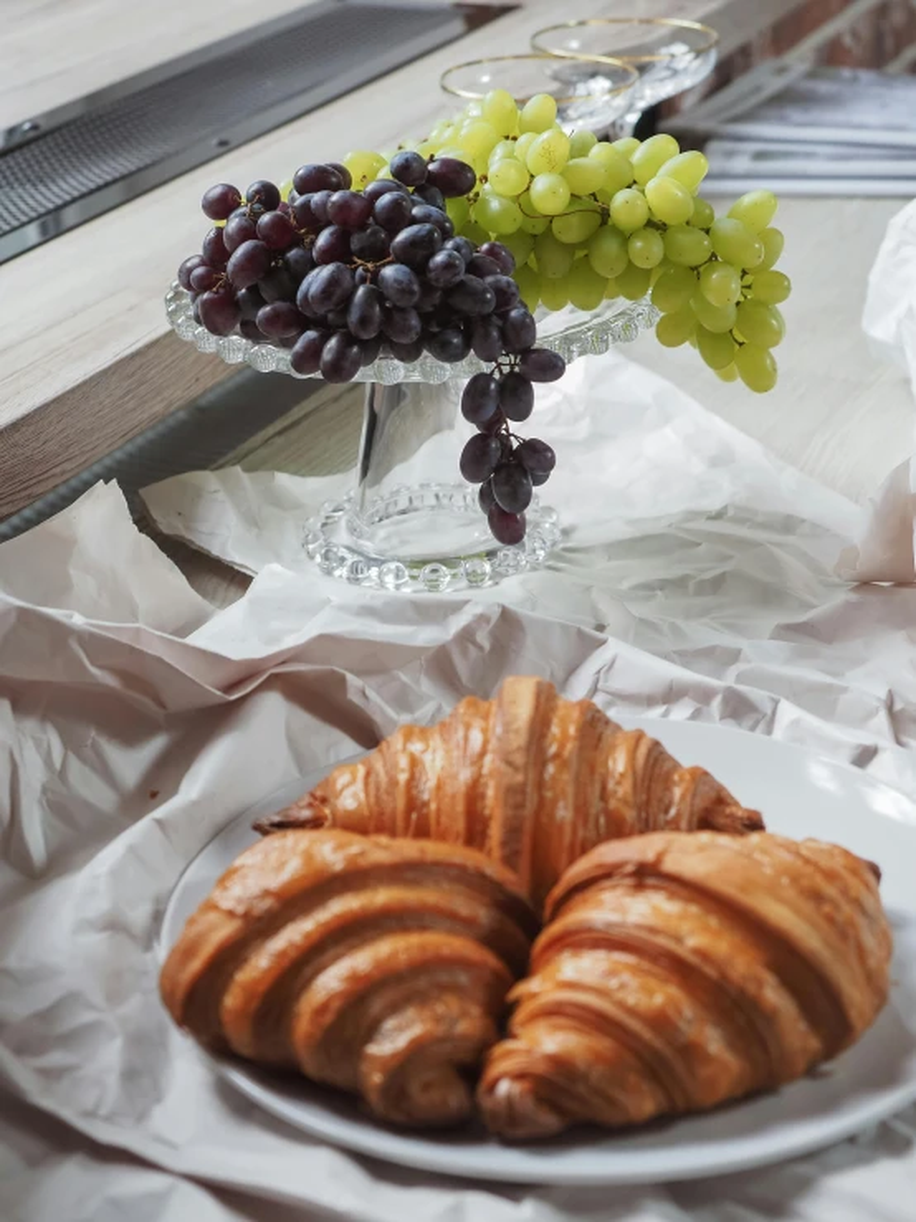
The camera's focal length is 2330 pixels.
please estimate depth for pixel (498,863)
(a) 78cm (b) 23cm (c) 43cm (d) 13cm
(a) 78cm
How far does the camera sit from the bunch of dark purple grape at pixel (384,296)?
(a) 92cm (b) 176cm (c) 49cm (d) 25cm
(a) 92cm
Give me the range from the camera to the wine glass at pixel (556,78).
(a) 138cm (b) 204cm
(a) 138cm
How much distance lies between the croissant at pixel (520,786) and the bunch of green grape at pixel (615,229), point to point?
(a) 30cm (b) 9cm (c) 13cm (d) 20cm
(a) 30cm
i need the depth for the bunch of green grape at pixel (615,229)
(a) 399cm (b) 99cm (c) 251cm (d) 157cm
(b) 99cm
